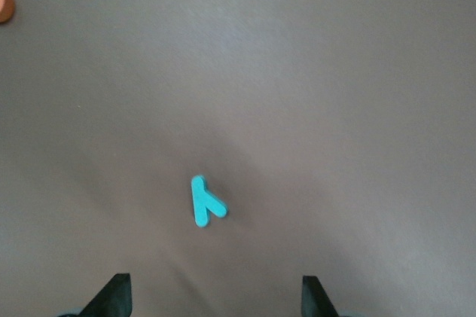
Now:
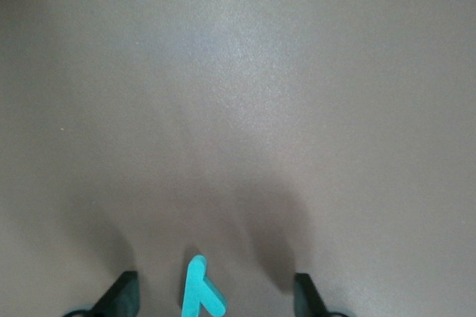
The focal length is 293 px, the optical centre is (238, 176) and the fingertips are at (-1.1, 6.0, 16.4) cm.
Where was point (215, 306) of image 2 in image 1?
[217, 208]
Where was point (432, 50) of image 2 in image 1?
out of view
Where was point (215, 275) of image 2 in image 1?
[214, 187]
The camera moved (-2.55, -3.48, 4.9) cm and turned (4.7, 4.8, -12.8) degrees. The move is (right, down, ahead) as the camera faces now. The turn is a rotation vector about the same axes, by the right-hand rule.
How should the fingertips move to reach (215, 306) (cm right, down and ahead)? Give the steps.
Same point in image 1: (217, 208)
Lens distortion: small
With the camera's turn undone = (217, 208) rotated by (-4.7, -4.8, 12.8) degrees = (182, 225)
Disparity in y = 225 − 306 = -81 px
Pixels from centre = 225 − 176 = 49 px
Depth = (focal length × move down − pixels from centre × move ahead) / disparity = (293 × (-3.48) − 49 × 4.9) / (-81) = (-1019.64 − 240.1) / (-81) = -1259.74 / (-81) = 15.6 cm
Right of the camera = (x − centre x) × depth / focal length = (215 − 238) × 15.6 / 293 = -1.2 cm
Down from the camera = (y − centre y) × depth / focal length = (306 − 176) × 15.6 / 293 = 6.9 cm
From the fingertips = (right, down, depth) − fingertips = (-1.2, 6.9, 15.6) − (-1.1, 6.0, 16.4) = (-0.1, 0.9, -0.8) cm
Would the fingertips close on that exact spot? yes
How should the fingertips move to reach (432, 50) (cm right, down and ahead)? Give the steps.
Same point in image 1: out of view, so can't triangulate
Depth ≈ 15.2 cm
Right of the camera ≈ 10.2 cm
Down from the camera ≈ -6.7 cm
From the fingertips = (right, down, depth) − fingertips = (10.2, -6.7, 15.2) − (-1.1, 6.0, 16.4) = (11.3, -12.7, -1.2) cm
Would the fingertips close on that exact spot? no
